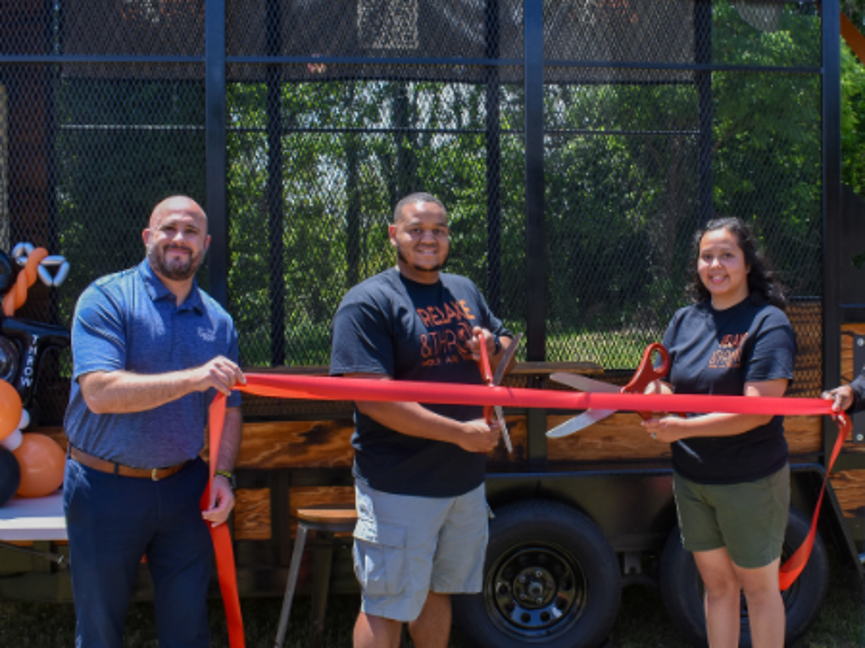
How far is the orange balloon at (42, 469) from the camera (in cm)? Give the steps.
Edges: (35, 432), (35, 498)
True size ≈ 27.1 cm
Size in the image = 498 − 432 = 66 px
Focal length ≈ 1020 px
Depth = focal length × true size / size in the image = 1020 × 27.1 / 66 = 418.8 cm
